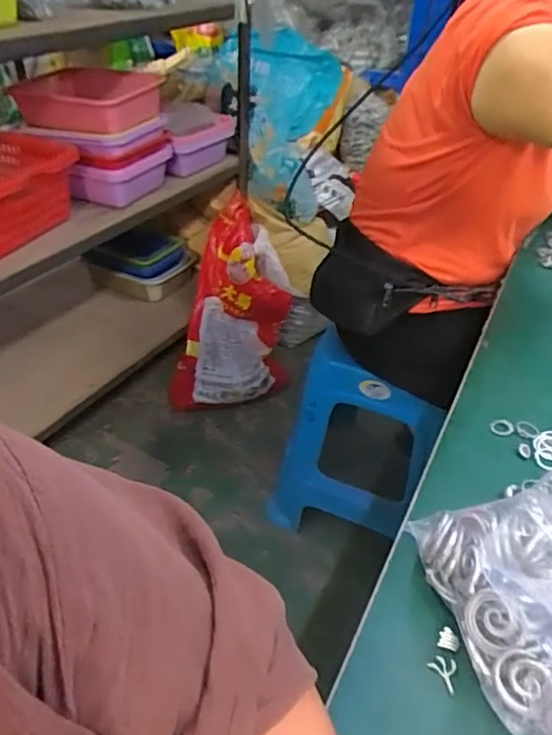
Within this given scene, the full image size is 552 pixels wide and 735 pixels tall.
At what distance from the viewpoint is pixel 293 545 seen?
1.26m

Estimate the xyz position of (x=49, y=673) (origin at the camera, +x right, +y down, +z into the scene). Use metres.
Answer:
(-0.072, 0.098, 0.176)

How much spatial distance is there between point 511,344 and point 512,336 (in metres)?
0.01

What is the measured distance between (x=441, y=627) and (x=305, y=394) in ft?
2.30

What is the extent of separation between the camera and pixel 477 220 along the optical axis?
0.78 metres

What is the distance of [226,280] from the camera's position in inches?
62.21

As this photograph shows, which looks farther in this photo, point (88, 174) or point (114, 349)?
point (114, 349)

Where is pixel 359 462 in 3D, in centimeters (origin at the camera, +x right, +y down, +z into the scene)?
(19.2, 21.8, 126.4)

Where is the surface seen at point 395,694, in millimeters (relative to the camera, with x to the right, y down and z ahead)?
(75, 207, 348)

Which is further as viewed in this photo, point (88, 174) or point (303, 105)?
point (303, 105)

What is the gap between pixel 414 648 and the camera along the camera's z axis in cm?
37.3

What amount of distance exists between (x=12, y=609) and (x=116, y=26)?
42.50 inches

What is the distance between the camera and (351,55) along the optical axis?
7.904 ft

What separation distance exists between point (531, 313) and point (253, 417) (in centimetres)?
91.4

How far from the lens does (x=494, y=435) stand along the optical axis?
20.94 inches

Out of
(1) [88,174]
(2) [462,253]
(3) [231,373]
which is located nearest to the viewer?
(2) [462,253]

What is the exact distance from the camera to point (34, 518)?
0.18 meters

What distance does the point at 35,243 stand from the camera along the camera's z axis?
1097 mm

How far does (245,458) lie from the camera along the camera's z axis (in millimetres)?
1433

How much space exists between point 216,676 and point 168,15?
1141mm

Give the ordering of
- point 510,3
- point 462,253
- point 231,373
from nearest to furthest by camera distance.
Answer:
point 510,3 < point 462,253 < point 231,373

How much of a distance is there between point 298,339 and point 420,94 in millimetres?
1058

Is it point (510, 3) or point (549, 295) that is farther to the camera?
point (549, 295)
